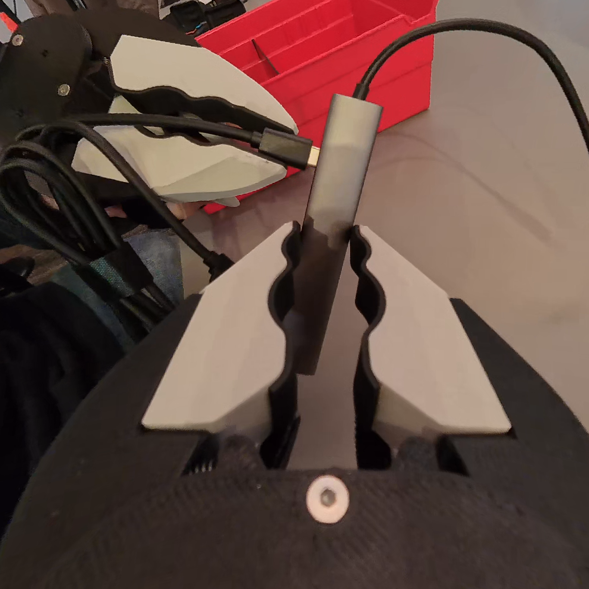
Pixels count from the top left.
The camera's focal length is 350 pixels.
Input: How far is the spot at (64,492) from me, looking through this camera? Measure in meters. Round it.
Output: 0.06 m
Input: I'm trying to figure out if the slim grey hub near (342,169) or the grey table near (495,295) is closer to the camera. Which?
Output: The slim grey hub
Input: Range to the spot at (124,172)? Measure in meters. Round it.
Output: 0.14 m
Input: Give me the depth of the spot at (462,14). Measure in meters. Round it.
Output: 0.42 m
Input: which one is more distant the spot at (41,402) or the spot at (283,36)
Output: The spot at (283,36)
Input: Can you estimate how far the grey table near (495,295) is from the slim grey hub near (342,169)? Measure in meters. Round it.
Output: 0.15 m
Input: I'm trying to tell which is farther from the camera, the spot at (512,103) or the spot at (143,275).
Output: The spot at (512,103)
